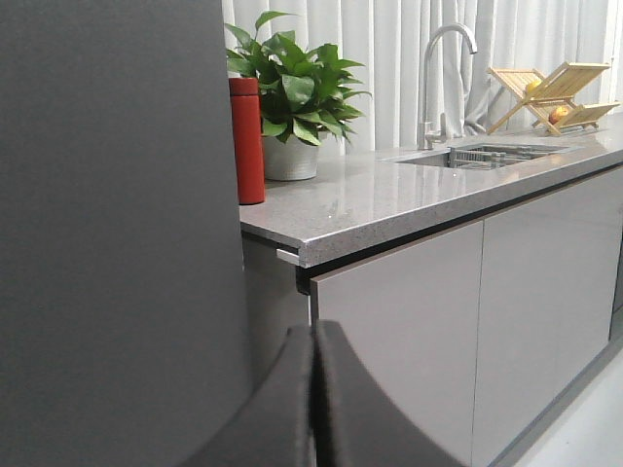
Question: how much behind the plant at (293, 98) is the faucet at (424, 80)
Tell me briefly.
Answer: Looks like 65.5 centimetres.

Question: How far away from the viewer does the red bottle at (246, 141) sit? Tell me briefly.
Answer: About 87.5 centimetres.

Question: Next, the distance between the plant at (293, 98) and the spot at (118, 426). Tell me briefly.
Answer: Best guess: 70.0 centimetres.

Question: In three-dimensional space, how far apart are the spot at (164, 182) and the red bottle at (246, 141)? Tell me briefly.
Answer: Best guess: 36.2 centimetres.

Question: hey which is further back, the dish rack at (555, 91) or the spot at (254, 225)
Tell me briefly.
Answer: The dish rack at (555, 91) is the farther one.

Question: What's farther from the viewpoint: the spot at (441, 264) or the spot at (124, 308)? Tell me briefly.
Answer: The spot at (441, 264) is farther.

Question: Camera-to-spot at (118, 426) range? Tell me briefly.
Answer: Looks like 53.5 centimetres.

